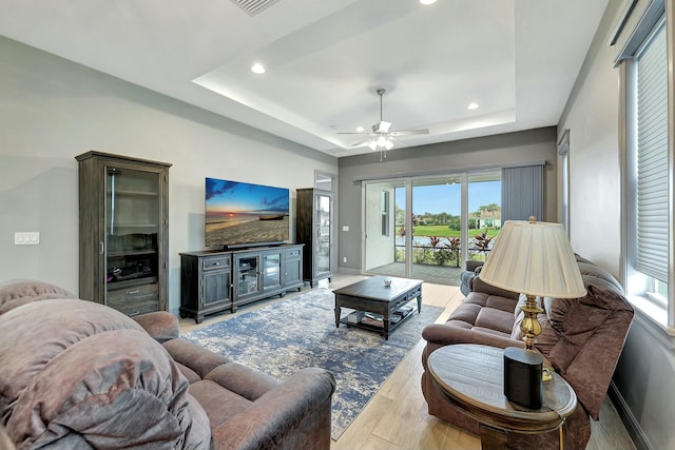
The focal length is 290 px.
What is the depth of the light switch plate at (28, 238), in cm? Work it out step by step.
Edges: (14, 238), (40, 238)
Physical span ≈ 24.4 cm
Span in pixels = 40 - 14 = 26 px
Depth = focal length · physical span / span in pixels = 290 · 24.4 / 26 = 272.2 cm
